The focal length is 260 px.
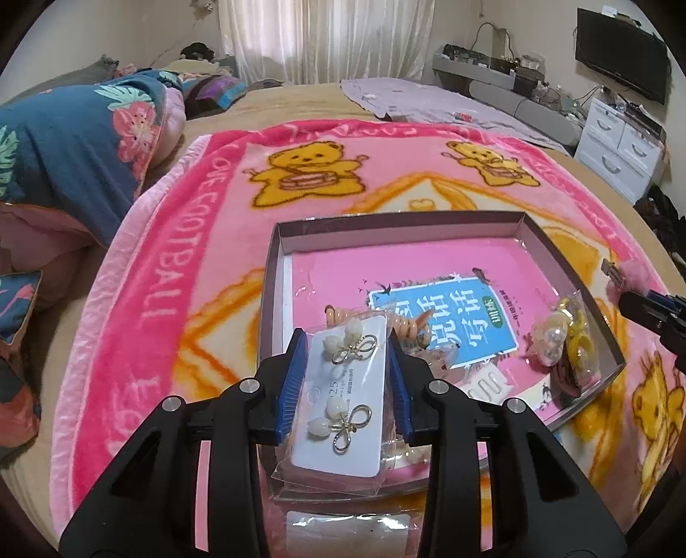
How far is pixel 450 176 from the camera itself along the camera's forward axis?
0.40 m

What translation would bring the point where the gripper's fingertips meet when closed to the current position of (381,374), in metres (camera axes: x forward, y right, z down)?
(-0.027, 0.017, 0.007)

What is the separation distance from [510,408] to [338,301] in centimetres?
17.5

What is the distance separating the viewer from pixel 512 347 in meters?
0.19

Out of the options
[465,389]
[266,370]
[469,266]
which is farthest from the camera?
[469,266]

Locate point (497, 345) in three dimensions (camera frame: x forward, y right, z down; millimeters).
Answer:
(190, 132, 61)

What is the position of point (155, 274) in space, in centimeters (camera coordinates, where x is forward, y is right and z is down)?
(25.3, -21.8, 0.2)

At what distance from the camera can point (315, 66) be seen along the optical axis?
1.90 m

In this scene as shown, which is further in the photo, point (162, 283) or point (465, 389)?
point (162, 283)

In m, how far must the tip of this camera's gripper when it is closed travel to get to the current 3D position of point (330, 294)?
0.10

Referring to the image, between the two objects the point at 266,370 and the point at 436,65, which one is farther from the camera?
the point at 436,65

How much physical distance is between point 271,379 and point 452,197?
1.176 ft

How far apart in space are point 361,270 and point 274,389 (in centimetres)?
18.3

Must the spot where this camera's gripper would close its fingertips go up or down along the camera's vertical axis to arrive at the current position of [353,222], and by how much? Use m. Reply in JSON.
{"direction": "up", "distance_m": 0.084}

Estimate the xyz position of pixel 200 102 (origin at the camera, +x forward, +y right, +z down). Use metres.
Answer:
(0.803, -0.584, -0.701)

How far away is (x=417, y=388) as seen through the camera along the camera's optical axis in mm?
78

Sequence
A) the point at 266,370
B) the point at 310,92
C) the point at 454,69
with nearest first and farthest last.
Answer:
the point at 266,370 < the point at 310,92 < the point at 454,69

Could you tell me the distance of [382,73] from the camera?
2.08 metres

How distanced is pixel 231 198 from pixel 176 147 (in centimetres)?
49.4

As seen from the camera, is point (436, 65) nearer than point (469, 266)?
No

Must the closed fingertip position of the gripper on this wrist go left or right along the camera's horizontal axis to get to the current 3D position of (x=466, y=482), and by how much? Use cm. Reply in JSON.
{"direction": "right", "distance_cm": 2.8}

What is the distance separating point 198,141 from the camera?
0.46 metres

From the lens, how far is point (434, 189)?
36.3cm

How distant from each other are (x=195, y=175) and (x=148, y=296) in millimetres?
253

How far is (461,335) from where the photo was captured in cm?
19.8

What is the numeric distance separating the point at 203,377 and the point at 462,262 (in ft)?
0.88

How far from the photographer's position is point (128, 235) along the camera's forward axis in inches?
10.56
